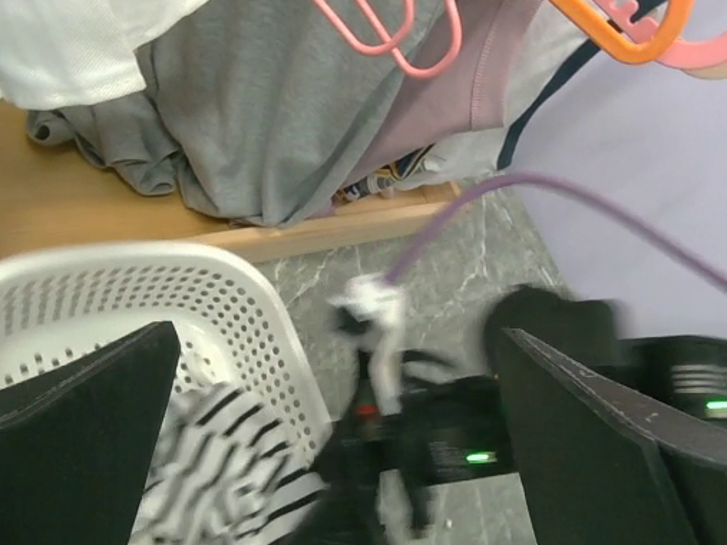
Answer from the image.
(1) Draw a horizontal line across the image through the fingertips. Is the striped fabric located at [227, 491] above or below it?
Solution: Below.
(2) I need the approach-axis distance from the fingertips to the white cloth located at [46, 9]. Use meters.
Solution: 0.119m.
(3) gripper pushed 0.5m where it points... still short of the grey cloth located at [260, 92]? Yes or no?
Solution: No.
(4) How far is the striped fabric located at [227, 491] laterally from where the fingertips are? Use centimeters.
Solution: 8.0cm left.
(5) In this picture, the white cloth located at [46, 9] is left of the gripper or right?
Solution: Left.
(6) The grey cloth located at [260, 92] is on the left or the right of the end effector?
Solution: Left.
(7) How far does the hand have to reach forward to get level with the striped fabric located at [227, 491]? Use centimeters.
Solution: 4.0cm.
